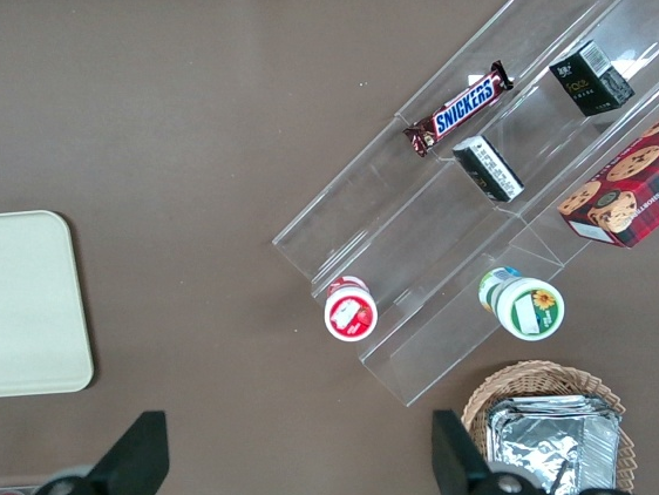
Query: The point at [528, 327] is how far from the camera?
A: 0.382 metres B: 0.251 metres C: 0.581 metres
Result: A: 0.382 metres
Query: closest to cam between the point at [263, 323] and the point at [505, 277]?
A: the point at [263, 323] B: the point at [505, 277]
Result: B: the point at [505, 277]
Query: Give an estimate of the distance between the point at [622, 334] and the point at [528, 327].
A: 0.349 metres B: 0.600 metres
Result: A: 0.349 metres
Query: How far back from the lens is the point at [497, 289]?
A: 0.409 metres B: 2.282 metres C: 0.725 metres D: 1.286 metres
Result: A: 0.409 metres
